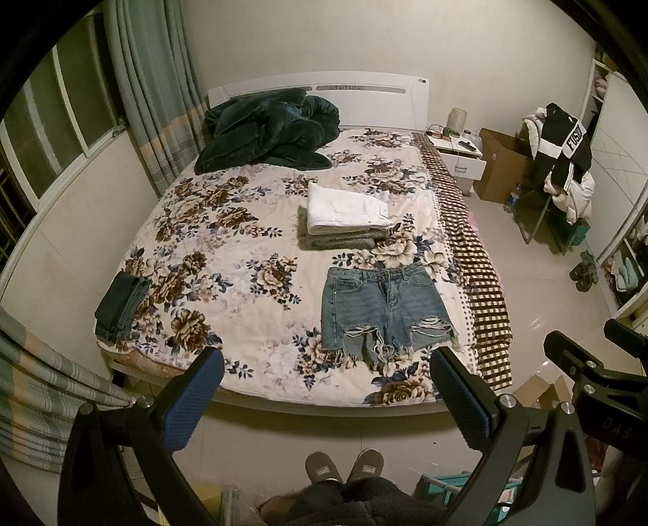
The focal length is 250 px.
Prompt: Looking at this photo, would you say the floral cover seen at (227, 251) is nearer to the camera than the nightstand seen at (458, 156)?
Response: Yep

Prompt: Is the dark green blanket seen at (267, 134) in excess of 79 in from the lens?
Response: Nope

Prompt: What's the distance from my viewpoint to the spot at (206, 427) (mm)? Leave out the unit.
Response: 973

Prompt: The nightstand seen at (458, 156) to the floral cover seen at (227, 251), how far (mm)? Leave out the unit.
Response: 1812

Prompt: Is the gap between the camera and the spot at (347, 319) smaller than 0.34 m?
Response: Nope

